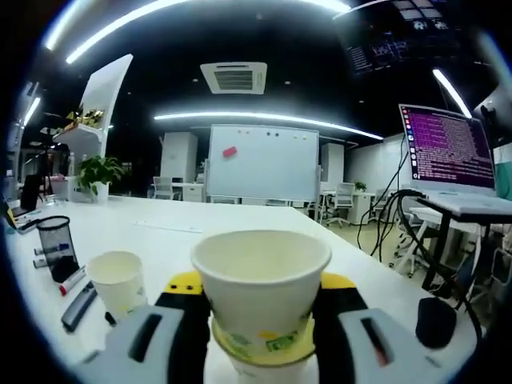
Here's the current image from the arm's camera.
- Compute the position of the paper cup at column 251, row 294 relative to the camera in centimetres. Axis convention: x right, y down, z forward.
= (-0.5, 3.9, 5.6)
